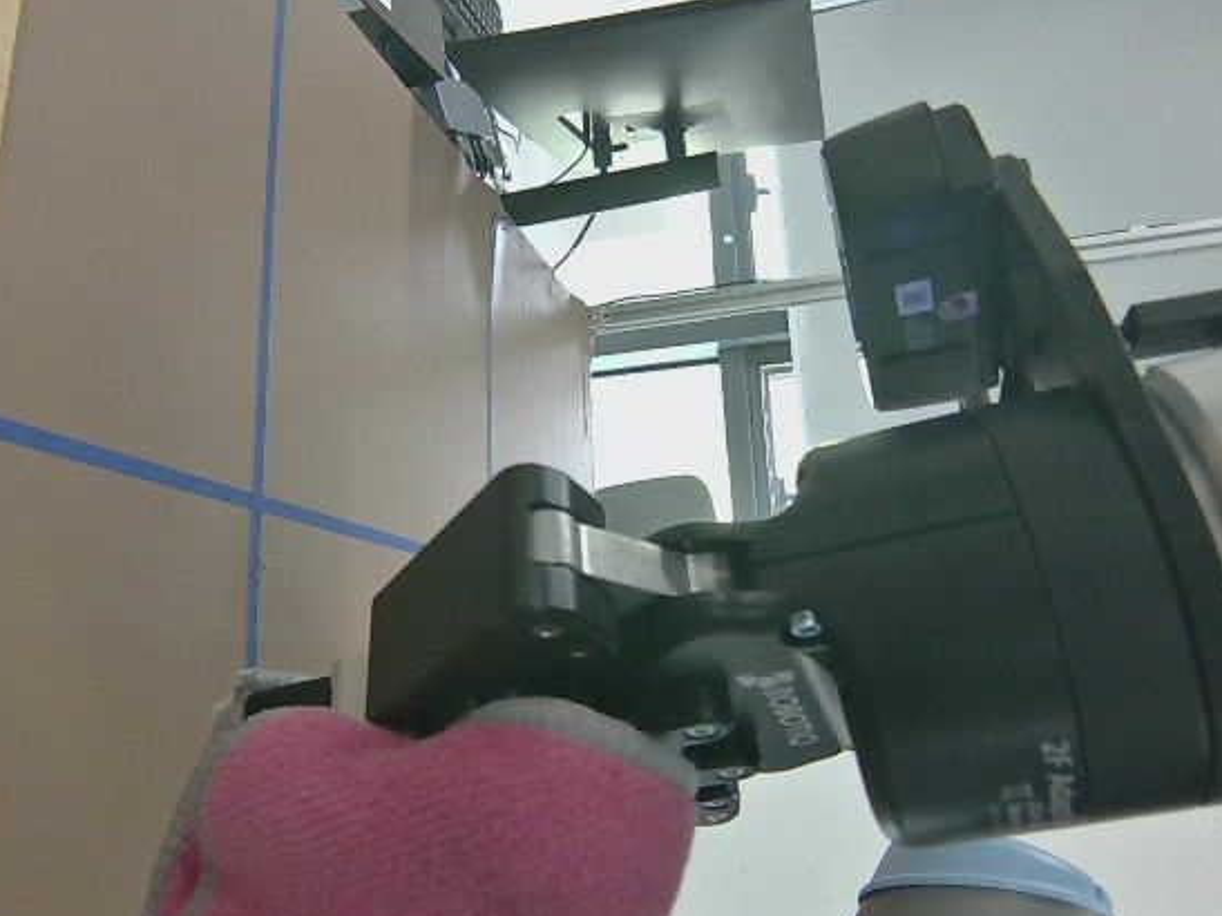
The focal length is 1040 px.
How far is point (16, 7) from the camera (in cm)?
45.0
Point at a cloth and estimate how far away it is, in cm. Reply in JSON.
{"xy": [340, 847], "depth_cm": 14.7}
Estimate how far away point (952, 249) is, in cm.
20.6
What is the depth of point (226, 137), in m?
0.627
